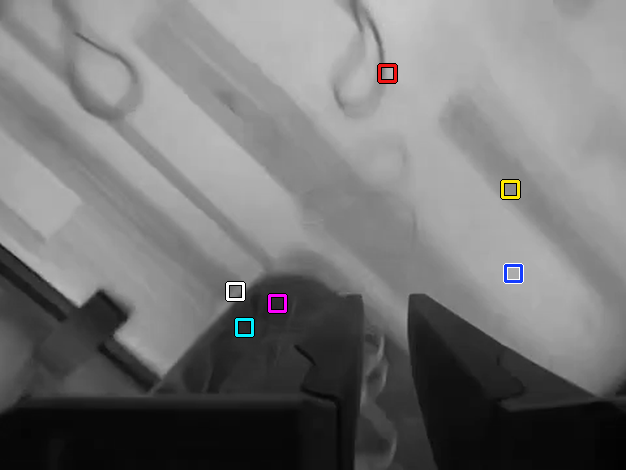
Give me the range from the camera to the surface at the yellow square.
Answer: The surface at the yellow square has a depth from the camera of 0.251 m.
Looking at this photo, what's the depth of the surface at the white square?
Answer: The range from the camera to the surface at the white square is 0.269 m.
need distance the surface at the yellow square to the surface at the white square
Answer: The direct distance between the surface at the yellow square and the surface at the white square works out to 0.181 m.
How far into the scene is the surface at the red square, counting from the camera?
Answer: The depth of the surface at the red square is 0.242 m.
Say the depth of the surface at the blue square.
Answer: The surface at the blue square appears at a camera distance of 0.261 m.
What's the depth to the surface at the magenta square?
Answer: Seen from the camera, the surface at the magenta square lies at a depth of 0.257 m.
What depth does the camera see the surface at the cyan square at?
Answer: The surface at the cyan square has a depth from the camera of 0.253 m.
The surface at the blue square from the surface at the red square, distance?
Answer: The direct distance between the surface at the blue square and the surface at the red square works out to 0.146 m.
